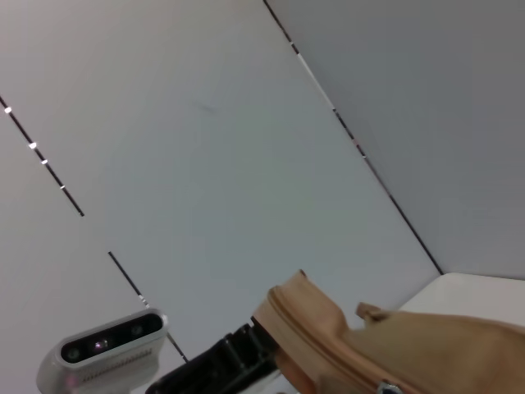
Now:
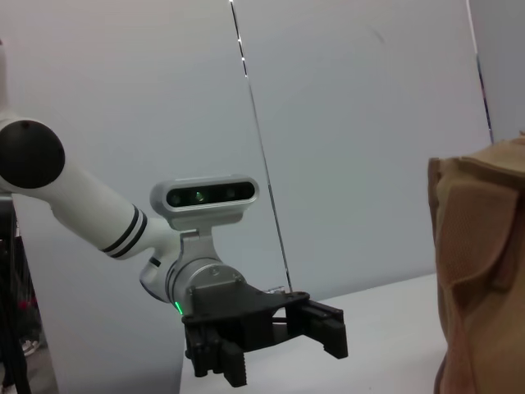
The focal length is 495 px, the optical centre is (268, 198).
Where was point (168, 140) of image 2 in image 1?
[15, 324]
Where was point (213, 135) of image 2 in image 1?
[67, 293]
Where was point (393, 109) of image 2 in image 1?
[258, 179]
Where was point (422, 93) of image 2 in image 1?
[281, 150]
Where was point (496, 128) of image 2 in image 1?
[370, 156]
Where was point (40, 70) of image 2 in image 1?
out of view
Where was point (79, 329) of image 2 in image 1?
out of view
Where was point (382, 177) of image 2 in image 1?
[277, 254]
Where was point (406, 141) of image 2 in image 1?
[285, 206]
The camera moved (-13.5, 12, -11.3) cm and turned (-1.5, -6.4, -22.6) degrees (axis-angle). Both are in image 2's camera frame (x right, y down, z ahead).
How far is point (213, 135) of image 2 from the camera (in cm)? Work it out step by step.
In image 1: (67, 293)
Lens distortion: small
Without the rotation = (67, 293) rotated by (1.5, 6.4, 22.6) degrees = (111, 206)
Parallax in x = 111 - 213 = -102 px
Pixels from centre = 111 - 268 = -157 px
Depth = (focal length * move right - pixels from centre * move ahead) / parallax = (495 * (-13.5) - (-157) * (-11.3)) / (-102) = (-6682.5 - 1774.1) / (-102) = -8456.6 / (-102) = 82.9 cm
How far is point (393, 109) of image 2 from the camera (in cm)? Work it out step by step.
In image 1: (258, 179)
Lens distortion: small
Without the rotation = (258, 179) rotated by (1.5, 6.4, 22.6) degrees = (323, 175)
Parallax in x = 323 - 393 = -70 px
Pixels from centre = 323 - 268 = 55 px
Depth = (focal length * move right - pixels from centre * move ahead) / parallax = (495 * (-13.5) - 55 * (-11.3)) / (-70) = (-6682.5 - (-621.5)) / (-70) = -6061 / (-70) = 86.6 cm
